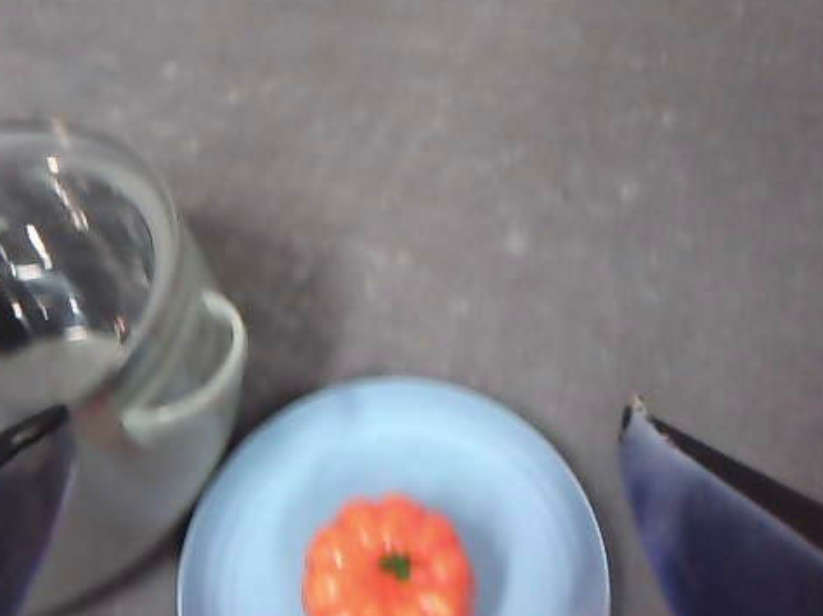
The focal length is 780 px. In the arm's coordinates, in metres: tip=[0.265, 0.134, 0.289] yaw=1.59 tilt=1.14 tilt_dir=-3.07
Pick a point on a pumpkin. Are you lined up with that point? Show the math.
Pumpkin: pixel (388, 573)
Spot straight below the gripper: below the image
Gap right in the image ≈ -0.004 m
Gap up in the image ≈ 0.064 m
Image right, in the arm's axes = (cos(yaw), sin(yaw)) = (cos(1.59), sin(1.59)) = (-0.019, 1.000)
Image up, in the arm's axes = (-sin(yaw), cos(yaw)) = (-1.000, -0.019)
Move = gap right · image right + gap up · image up = -0.004 · (-0.019, 1.000) + 0.064 · (-1.000, -0.019) = (-0.064, -0.005) m
New position = tip + move = (0.265, 0.134) + (-0.064, -0.005) = (0.201, 0.129) m
Distance to move = √((-0.064)² + (-0.005)²) = 0.064 m
Lined up (within 0.02 m)? 0.064 ≥ 0.02, so no
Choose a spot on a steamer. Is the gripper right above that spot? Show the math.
Steamer: pixel (155, 436)
Spot straight below the gripper: below the image
Gap right in the image ≈ -0.100 m
Gap up in the image ≈ 0.106 m
Image right, in the arm's axes = (cos(yaw), sin(yaw)) = (cos(1.59), sin(1.59)) = (-0.019, 1.000)
Image up, in the arm's axes = (-sin(yaw), cos(yaw)) = (-1.000, -0.019)
Move = gap right · image right + gap up · image up = -0.100 · (-0.019, 1.000) + 0.106 · (-1.000, -0.019) = (-0.104, -0.102) m
New position = tip + move = (0.265, 0.134) + (-0.104, -0.102) = (0.161, 0.032) m
Distance to move = √((-0.104)² + (-0.102)²) = 0.146 m
Lined up (within 0.02 m)? 0.146 ≥ 0.02, so no
